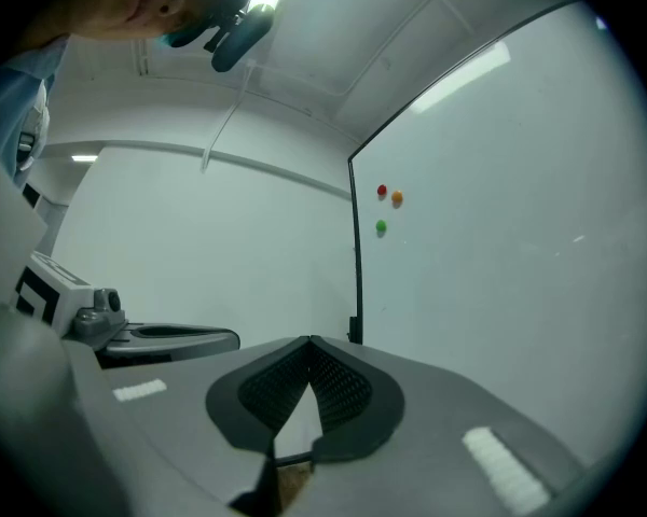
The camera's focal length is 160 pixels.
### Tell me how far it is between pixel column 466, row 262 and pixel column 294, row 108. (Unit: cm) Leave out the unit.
204.1

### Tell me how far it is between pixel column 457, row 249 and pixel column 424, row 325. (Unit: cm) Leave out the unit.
15.0

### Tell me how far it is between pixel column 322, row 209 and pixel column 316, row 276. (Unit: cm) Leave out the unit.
54.3

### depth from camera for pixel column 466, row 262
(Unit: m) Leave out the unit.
0.221

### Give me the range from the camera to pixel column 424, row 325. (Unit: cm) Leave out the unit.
26.5

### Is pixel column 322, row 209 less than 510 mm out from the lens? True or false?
false

